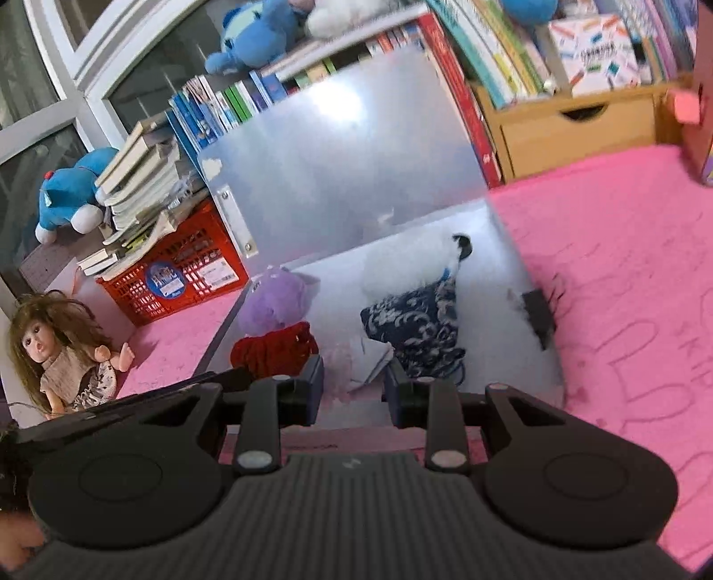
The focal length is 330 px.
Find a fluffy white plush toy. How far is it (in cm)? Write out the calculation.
Position in the image: (414, 258)
Edge pixels: (362, 278), (458, 242)
Size in pixels = sqrt((458 - 362)^2 + (278 - 242)^2) = 103 px
Real size ≈ 9.5 cm
Distance = focal length * real size / size in pixels = 330 * 9.5 / 103 = 30.4 cm
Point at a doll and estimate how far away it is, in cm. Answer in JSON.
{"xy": [75, 363], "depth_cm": 38.8}
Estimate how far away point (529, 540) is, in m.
0.03
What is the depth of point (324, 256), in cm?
38.5
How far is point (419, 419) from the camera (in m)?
0.09
